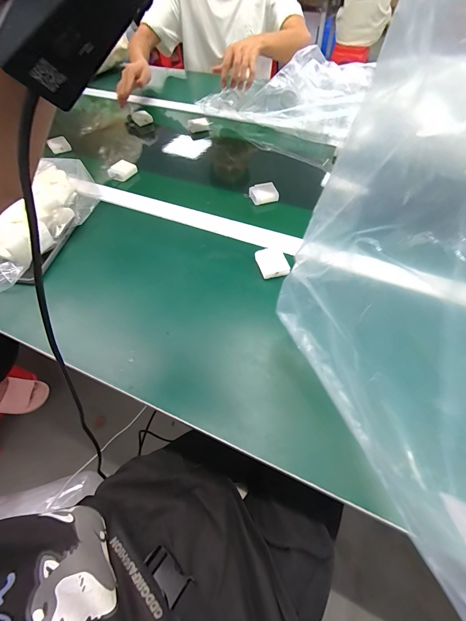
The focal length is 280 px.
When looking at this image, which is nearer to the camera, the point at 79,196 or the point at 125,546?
the point at 125,546

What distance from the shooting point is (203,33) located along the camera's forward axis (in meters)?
1.00

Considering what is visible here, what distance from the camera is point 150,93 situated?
35.65 inches

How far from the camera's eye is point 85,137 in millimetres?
1025

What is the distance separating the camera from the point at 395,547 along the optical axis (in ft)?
2.53

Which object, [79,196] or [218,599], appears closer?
[218,599]

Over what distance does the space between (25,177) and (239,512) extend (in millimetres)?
436

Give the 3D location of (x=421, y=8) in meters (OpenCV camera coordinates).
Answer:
(0.370, -0.591, 0.546)

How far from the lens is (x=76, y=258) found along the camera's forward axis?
51.1 cm

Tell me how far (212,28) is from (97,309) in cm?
107.3

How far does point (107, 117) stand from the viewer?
0.99 metres

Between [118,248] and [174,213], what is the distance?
12.8 cm

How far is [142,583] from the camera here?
11.10 inches

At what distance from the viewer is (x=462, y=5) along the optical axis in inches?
21.58

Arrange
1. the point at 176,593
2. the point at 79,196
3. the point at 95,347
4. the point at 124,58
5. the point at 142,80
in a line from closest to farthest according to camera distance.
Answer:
the point at 176,593
the point at 79,196
the point at 95,347
the point at 142,80
the point at 124,58

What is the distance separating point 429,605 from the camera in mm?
713

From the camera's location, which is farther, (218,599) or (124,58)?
(124,58)

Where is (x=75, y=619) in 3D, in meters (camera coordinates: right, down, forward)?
(-0.132, 0.258, 0.233)

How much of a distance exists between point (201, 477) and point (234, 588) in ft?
0.41

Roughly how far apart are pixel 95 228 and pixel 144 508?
1.520 feet

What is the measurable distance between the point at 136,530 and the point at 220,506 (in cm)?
11.0

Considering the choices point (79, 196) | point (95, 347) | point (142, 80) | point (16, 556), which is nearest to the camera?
point (16, 556)

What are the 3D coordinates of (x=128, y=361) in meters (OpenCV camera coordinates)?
(-0.237, 0.116, 0.630)
